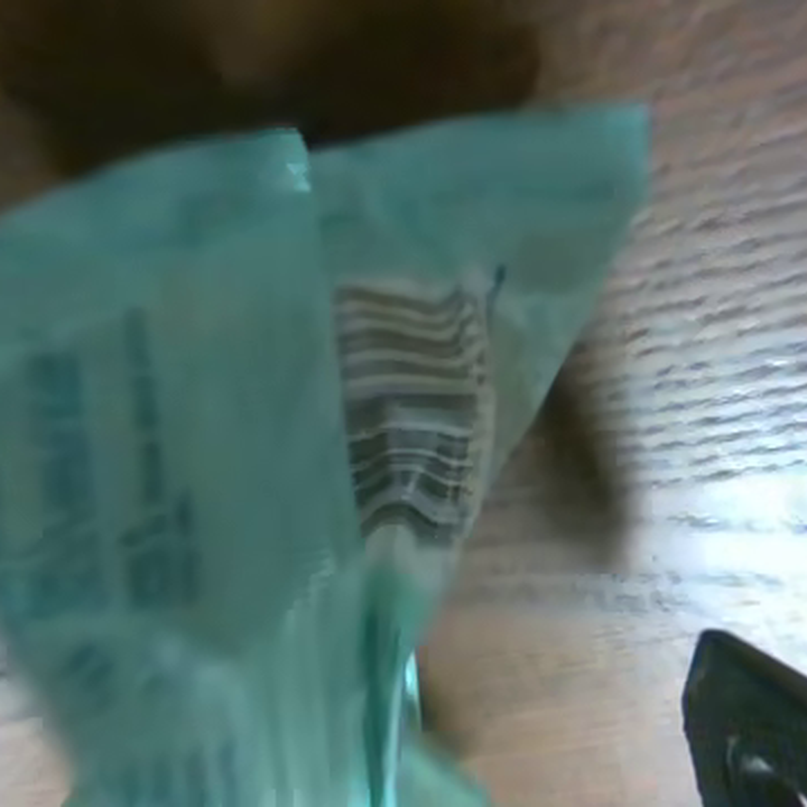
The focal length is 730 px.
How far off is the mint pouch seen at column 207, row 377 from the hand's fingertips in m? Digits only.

0.05

